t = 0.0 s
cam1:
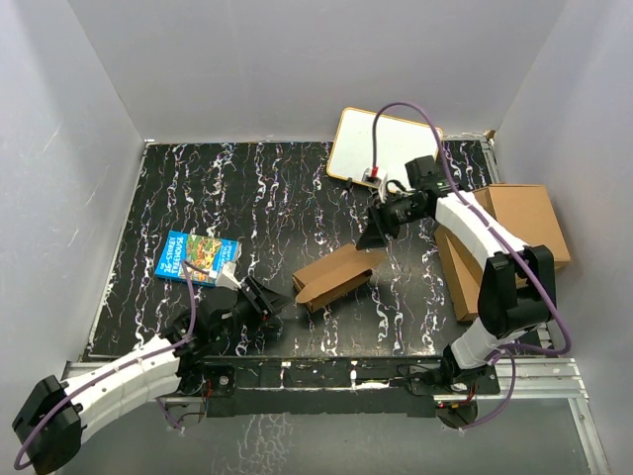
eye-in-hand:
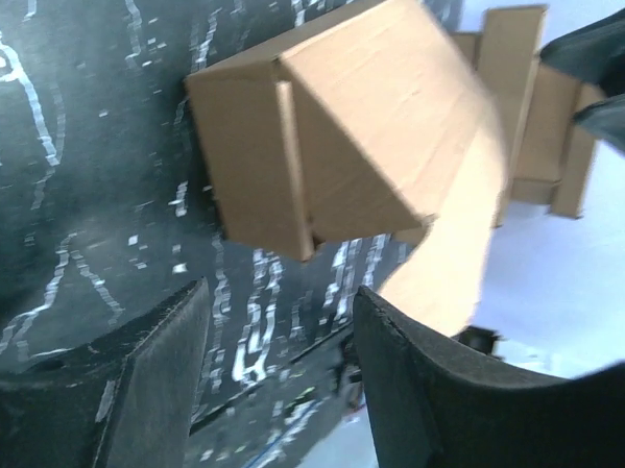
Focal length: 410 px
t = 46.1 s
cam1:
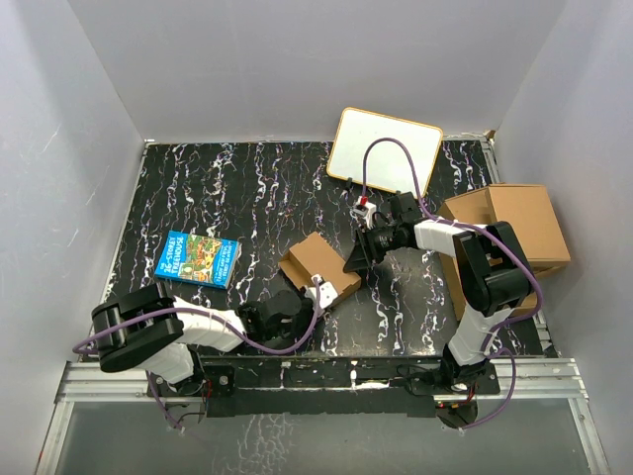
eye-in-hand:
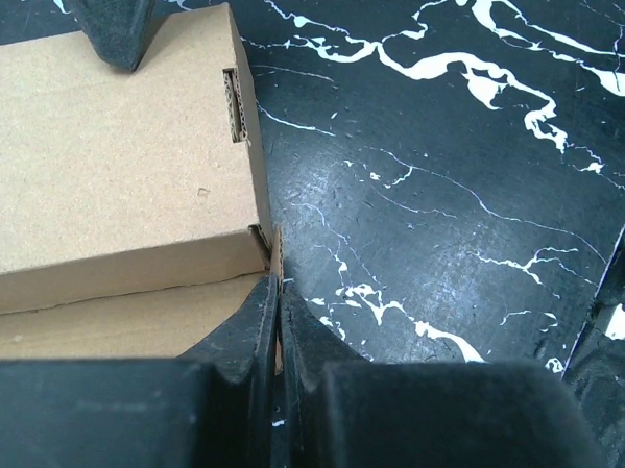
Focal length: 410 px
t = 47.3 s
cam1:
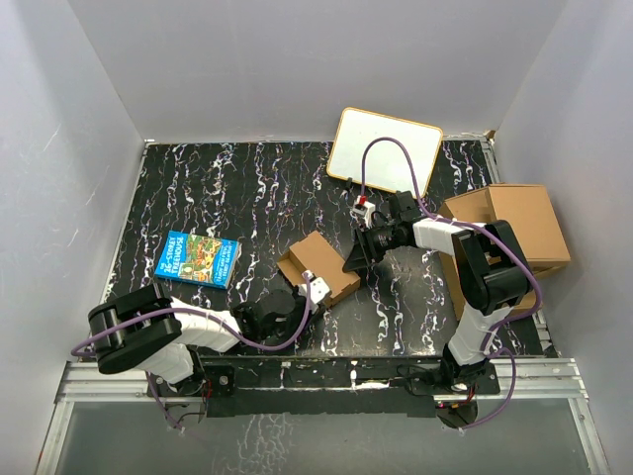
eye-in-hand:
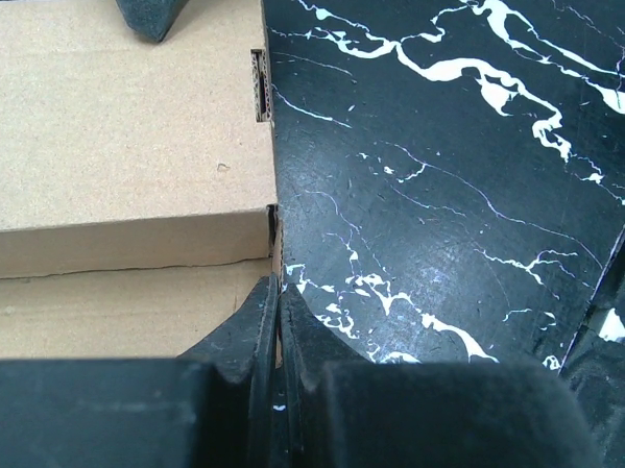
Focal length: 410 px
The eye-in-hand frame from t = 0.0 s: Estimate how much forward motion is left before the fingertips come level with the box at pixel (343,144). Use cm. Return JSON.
{"estimate_cm": 5.3}
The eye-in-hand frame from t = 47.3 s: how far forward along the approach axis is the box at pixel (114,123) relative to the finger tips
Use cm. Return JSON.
{"estimate_cm": 3.4}
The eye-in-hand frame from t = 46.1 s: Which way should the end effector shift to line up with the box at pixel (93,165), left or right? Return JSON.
{"estimate": "left"}
